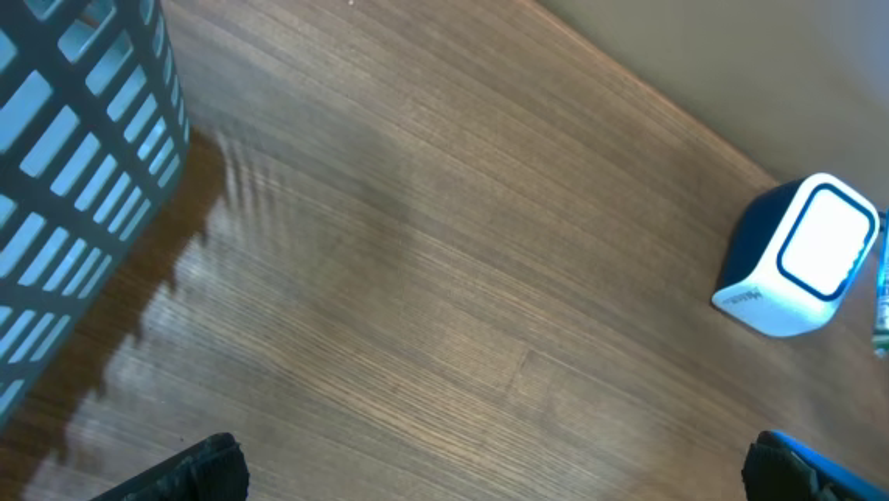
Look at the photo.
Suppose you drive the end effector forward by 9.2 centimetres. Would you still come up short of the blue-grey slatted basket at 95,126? Yes.
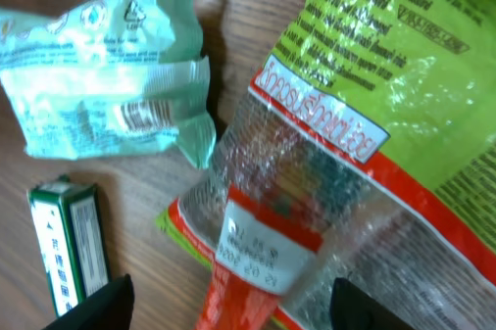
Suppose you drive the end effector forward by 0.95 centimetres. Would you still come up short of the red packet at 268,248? Yes.
